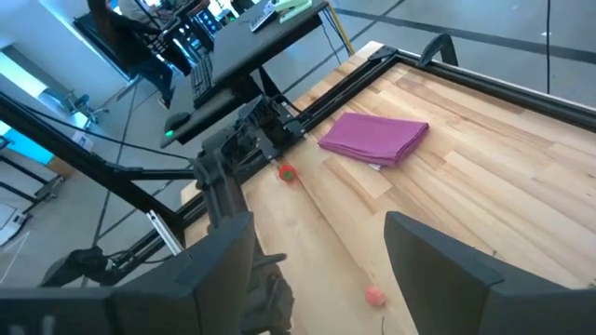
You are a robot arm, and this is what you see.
Can you tell how much farther the camera is from point (328,72) than from point (560,80)? [centimeters]
119.4 centimeters

Could you check which is nearer to the camera, point (371,301) or point (231,318)?
point (231,318)

Is point (550,122) or point (244,207) the nearer one?
point (244,207)

i need the depth for point (233,150)
[centimeters]
43.9 centimeters

